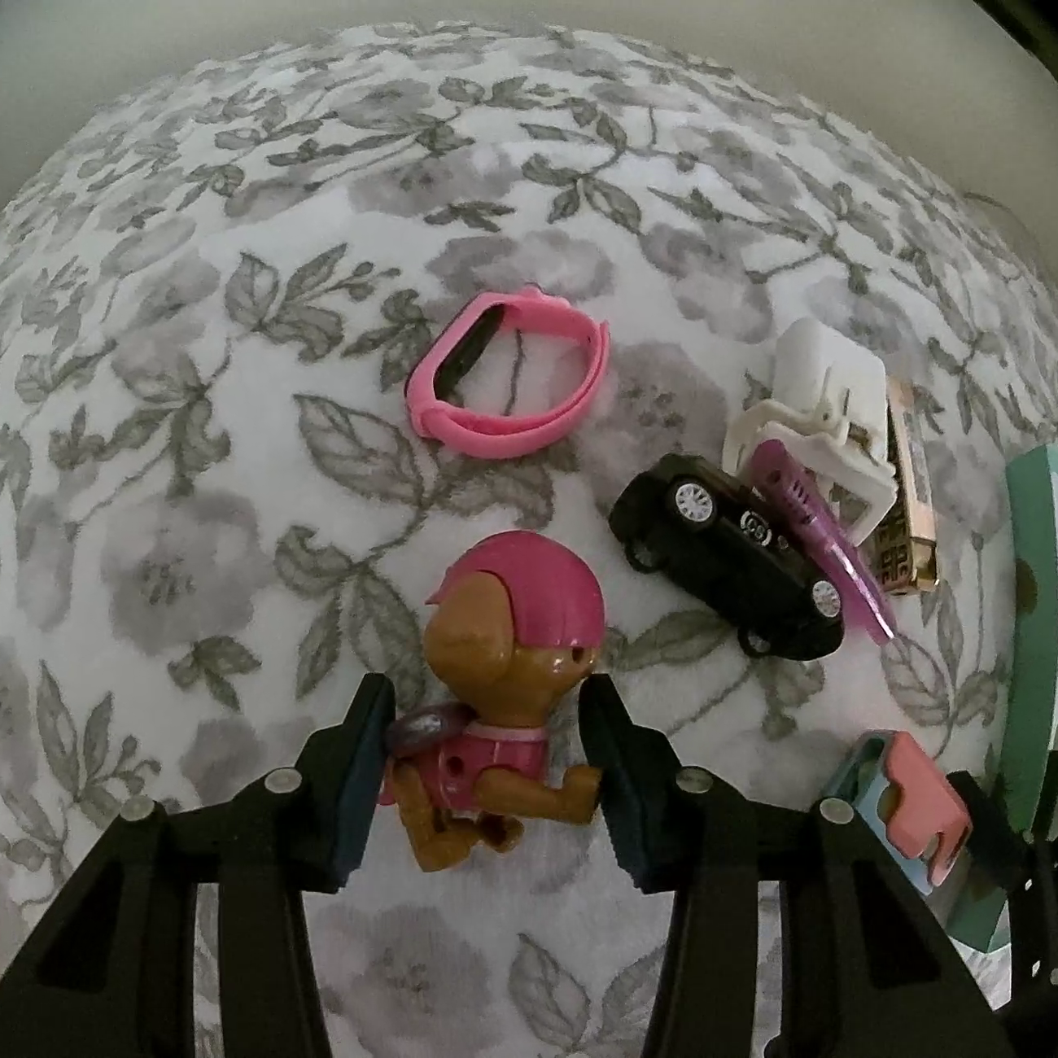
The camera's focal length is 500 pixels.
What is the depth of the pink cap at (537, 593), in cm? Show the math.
True size: about 3.2 cm
Edge pixels: (460, 557), (604, 624)
Size in the image = sqrt((604 - 460)^2 + (624 - 557)^2) = 159 px
Depth = focal length * true size / size in the image = 500 * 3.2 / 159 = 10.1 cm
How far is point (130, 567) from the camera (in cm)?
14.5
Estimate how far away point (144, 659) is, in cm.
13.9
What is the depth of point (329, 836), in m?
0.067
